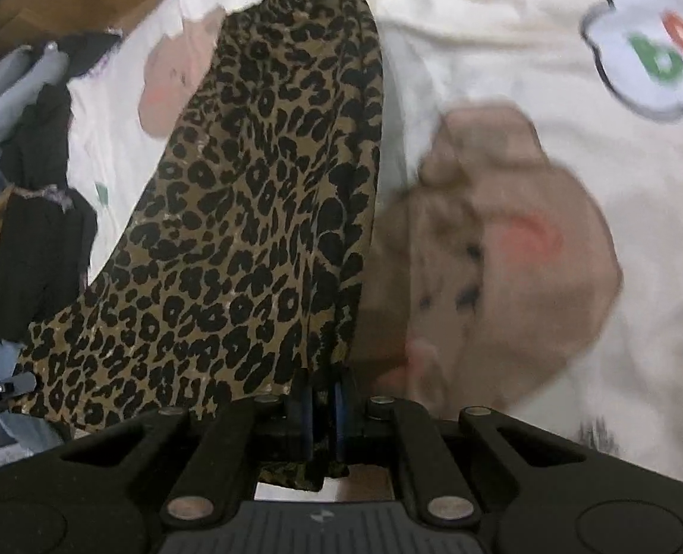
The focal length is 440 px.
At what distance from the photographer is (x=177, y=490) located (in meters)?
0.060

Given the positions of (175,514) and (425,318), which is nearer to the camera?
(175,514)

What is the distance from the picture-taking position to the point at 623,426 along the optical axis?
18.5cm

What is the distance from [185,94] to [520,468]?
53.9cm

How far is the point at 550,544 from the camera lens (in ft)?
0.155

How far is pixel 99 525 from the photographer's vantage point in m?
0.048

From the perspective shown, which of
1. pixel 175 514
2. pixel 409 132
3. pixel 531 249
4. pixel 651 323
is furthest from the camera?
pixel 409 132

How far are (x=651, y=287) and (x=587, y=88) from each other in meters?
0.118

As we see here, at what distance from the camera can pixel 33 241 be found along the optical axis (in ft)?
1.983

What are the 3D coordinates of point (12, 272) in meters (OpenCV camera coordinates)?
(-0.540, -0.008, 0.587)

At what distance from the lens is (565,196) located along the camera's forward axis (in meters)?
0.221

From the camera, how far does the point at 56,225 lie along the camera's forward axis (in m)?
0.605

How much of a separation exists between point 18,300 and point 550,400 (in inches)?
27.92

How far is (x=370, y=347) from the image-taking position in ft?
0.931

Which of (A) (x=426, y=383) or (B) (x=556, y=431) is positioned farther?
(A) (x=426, y=383)

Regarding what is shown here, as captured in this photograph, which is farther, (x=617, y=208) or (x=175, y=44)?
(x=175, y=44)

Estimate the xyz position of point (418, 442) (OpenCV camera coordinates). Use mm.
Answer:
(15, 31, 80)

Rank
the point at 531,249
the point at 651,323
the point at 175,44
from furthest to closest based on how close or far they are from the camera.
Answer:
the point at 175,44, the point at 531,249, the point at 651,323

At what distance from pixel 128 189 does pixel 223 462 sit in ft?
1.873

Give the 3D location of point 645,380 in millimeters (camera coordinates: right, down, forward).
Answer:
(154, 52, 182)

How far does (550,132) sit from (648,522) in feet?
0.754

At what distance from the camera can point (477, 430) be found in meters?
0.083

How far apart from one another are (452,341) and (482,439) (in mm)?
179
